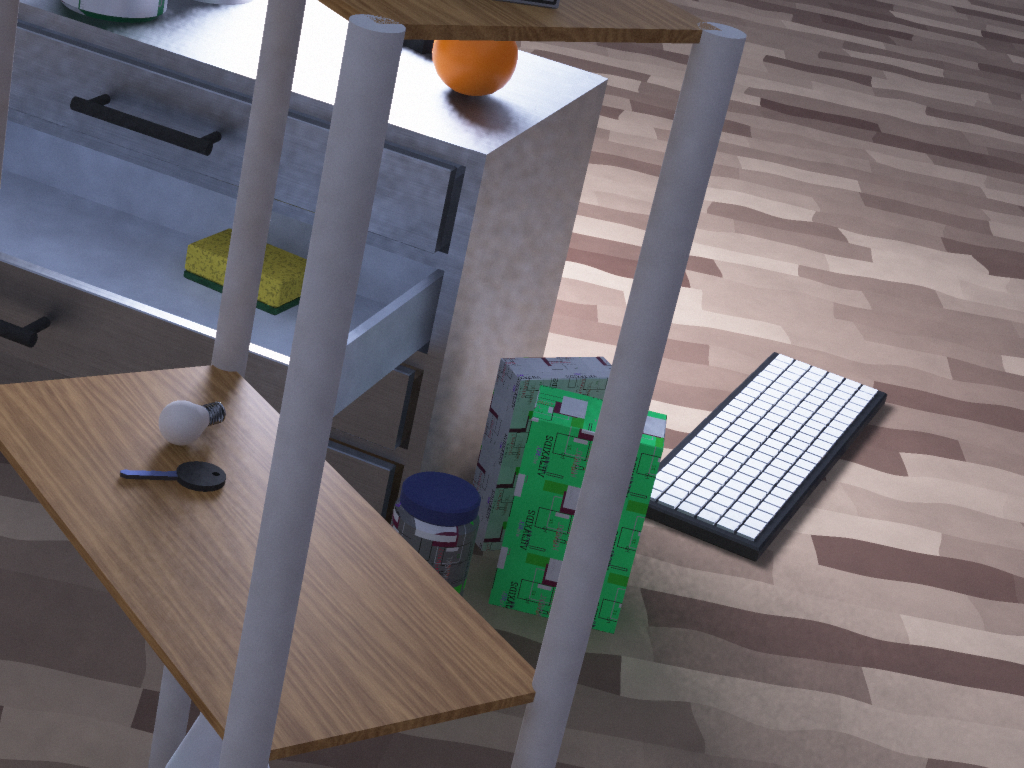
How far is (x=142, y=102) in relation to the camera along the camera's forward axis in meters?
1.547

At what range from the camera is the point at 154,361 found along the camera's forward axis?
53.36 inches

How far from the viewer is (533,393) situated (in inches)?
63.11

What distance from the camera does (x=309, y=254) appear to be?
72.5 cm

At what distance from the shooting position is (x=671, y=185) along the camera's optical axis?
2.633 feet

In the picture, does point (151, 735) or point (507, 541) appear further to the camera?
point (507, 541)

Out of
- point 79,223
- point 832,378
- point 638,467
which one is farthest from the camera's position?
point 832,378

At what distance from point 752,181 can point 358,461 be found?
124.9cm

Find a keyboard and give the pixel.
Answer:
(760, 455)

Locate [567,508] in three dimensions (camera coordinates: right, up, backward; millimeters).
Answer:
(43, -96, -1543)

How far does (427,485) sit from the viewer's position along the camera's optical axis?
1499mm

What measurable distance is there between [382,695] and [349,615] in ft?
0.207

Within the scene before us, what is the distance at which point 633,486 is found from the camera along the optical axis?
152.9 cm

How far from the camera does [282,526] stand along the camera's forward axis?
76.6 cm

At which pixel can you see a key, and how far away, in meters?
(185, 476), 1.013 meters

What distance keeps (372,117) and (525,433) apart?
3.062ft

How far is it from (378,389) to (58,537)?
0.272 metres

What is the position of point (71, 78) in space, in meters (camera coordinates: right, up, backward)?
(-0.345, 0.239, -1.563)

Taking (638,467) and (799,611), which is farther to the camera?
(799,611)
